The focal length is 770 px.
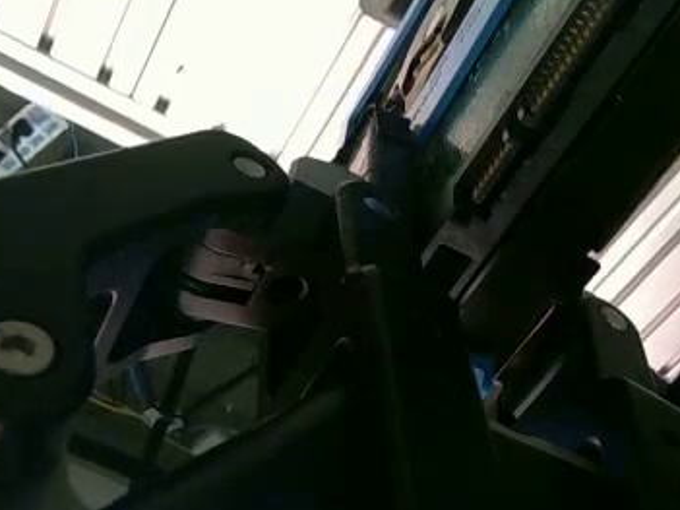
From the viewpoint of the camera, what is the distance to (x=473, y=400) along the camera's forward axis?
8.3cm

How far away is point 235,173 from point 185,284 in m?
0.017

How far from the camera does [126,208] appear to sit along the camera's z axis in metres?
0.093

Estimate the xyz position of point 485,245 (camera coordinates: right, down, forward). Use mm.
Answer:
(23, -2, 121)

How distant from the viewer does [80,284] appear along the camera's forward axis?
80 mm

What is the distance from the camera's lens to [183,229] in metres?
0.098

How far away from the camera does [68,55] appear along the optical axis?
506 millimetres

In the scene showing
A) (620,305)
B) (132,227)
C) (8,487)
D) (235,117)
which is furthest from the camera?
(620,305)

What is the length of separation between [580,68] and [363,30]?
39.2 cm

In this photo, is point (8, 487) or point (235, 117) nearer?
point (8, 487)

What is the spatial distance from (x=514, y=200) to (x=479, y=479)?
2.13 inches

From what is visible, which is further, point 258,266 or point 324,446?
point 258,266

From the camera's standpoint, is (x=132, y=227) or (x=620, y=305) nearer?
(x=132, y=227)

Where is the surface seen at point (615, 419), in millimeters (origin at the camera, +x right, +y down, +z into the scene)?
(36, 22, 98)

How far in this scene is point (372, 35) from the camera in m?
0.482

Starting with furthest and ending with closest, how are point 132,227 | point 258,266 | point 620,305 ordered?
point 620,305 > point 258,266 > point 132,227

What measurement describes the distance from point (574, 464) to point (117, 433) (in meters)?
1.755

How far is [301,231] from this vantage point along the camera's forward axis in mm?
115

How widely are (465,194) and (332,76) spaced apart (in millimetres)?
393

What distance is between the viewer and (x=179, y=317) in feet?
0.357

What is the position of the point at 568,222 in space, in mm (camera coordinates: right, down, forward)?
(35, -5, 116)

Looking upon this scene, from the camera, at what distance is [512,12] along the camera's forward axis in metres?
0.144
